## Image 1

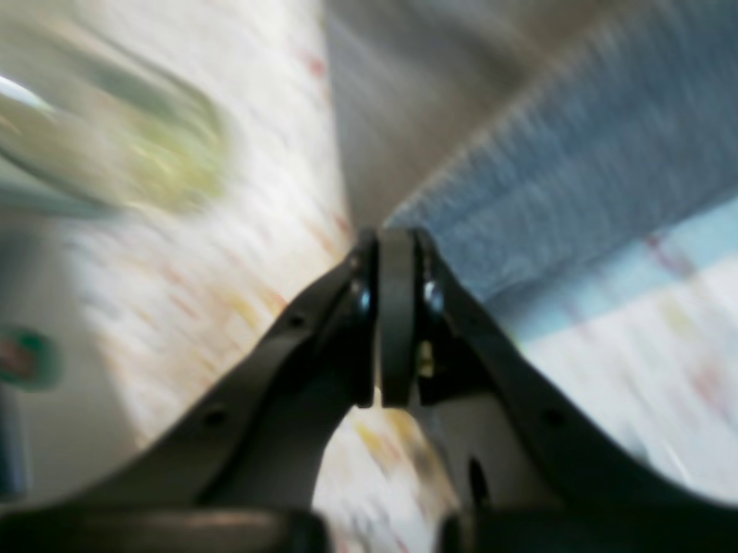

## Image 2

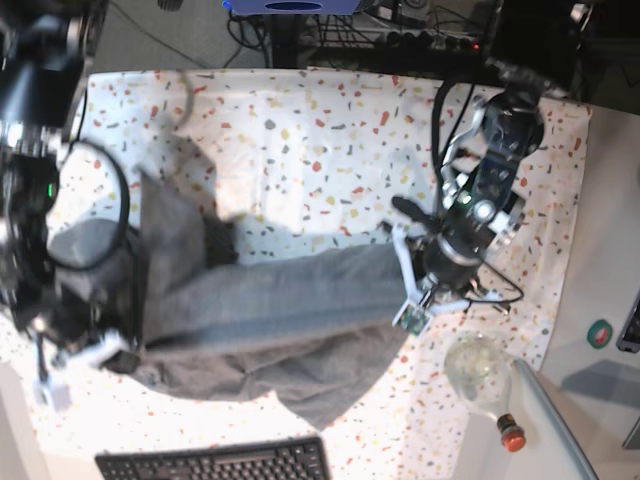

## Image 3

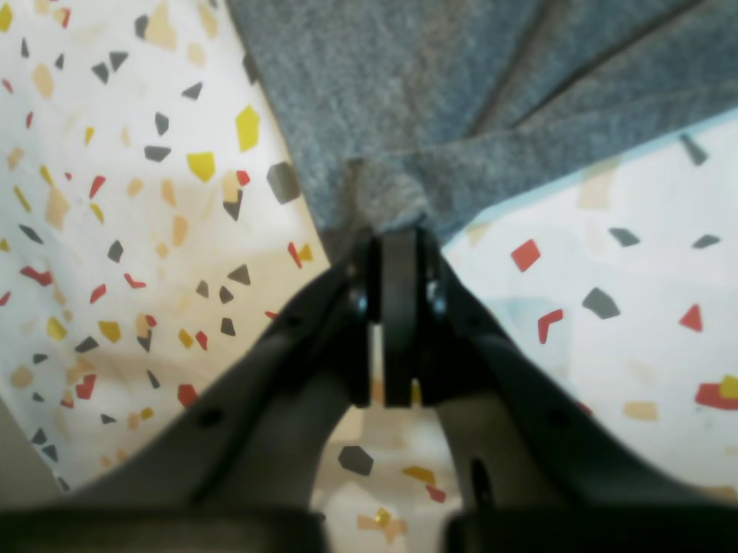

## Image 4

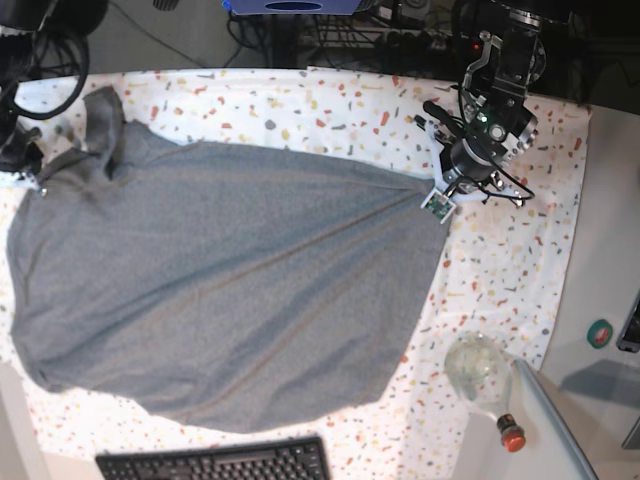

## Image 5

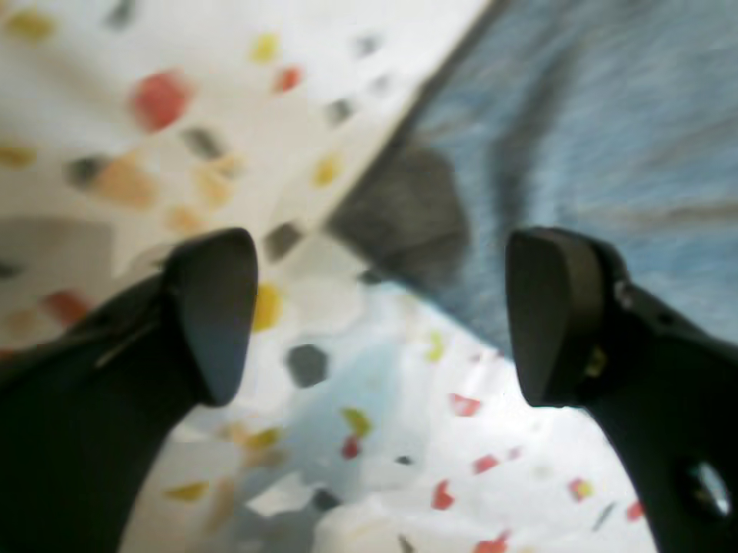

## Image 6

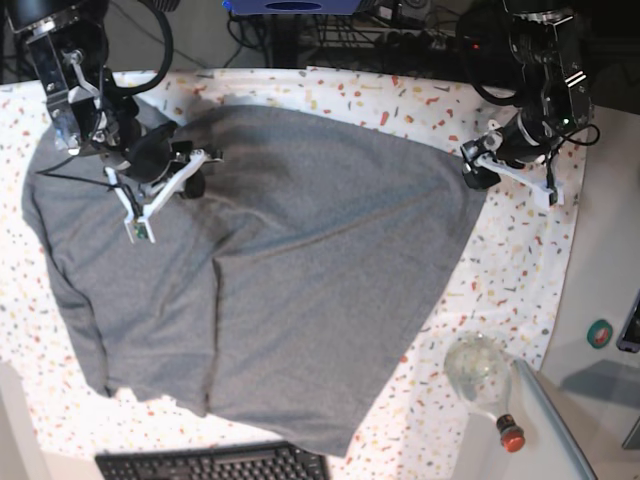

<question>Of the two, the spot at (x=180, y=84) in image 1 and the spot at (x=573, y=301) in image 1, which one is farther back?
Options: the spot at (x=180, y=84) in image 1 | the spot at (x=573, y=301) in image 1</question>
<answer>the spot at (x=180, y=84) in image 1</answer>
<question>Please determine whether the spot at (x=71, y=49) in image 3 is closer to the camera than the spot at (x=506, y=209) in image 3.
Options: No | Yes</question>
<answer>No</answer>
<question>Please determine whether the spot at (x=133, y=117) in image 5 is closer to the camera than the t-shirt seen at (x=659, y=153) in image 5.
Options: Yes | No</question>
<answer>Yes</answer>
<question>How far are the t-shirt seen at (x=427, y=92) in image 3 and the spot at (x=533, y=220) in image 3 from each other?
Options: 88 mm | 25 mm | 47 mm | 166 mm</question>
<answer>47 mm</answer>
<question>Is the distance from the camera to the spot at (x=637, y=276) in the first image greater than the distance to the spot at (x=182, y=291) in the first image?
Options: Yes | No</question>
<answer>No</answer>
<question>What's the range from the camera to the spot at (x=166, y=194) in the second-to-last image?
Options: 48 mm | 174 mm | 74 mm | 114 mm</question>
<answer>114 mm</answer>
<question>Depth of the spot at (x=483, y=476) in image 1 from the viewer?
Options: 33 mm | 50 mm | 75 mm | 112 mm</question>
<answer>75 mm</answer>
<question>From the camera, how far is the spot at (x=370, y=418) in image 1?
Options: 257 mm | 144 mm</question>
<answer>257 mm</answer>
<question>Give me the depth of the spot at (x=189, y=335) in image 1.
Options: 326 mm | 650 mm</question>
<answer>326 mm</answer>
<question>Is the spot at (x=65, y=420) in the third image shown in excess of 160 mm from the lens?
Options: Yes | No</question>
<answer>Yes</answer>
